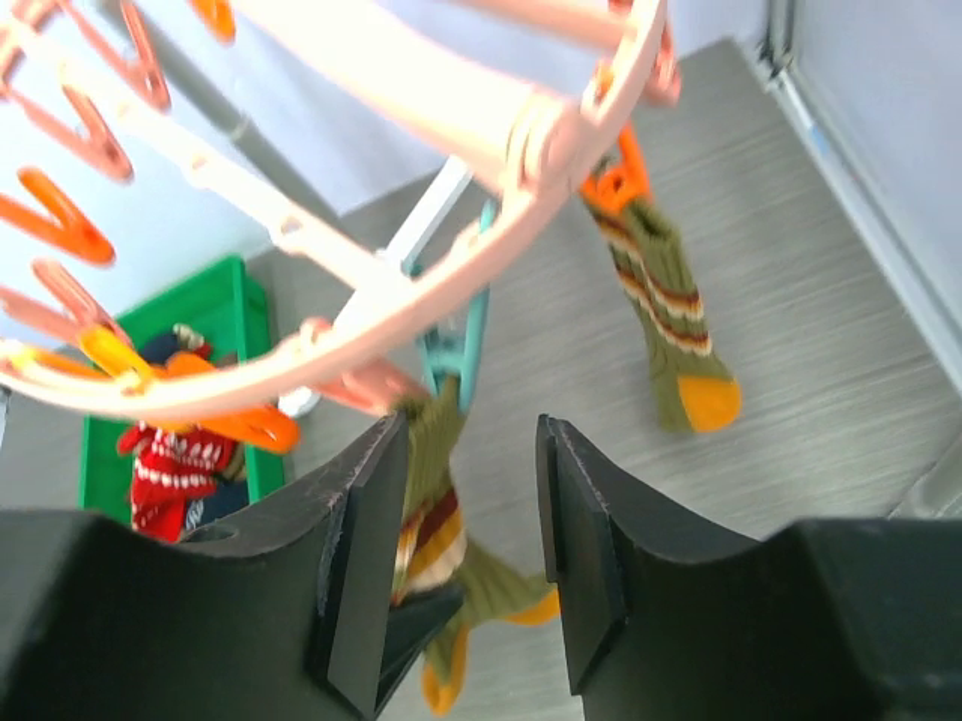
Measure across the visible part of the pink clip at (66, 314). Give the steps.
Real size: about 2.6 cm
Edges: (47, 334), (88, 293)
Size in the image = sqrt((88 - 47)^2 + (334 - 293)^2) = 58 px
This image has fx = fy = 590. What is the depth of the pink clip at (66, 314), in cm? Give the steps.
Distance from the camera = focal length * real size / size in the image = 590 * 2.6 / 58 = 26.4 cm
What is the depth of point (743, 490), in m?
0.47
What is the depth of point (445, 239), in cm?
67.5
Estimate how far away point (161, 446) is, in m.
0.56
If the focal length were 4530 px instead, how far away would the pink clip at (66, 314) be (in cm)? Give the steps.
Distance from the camera = focal length * real size / size in the image = 4530 * 2.6 / 58 = 203.1 cm
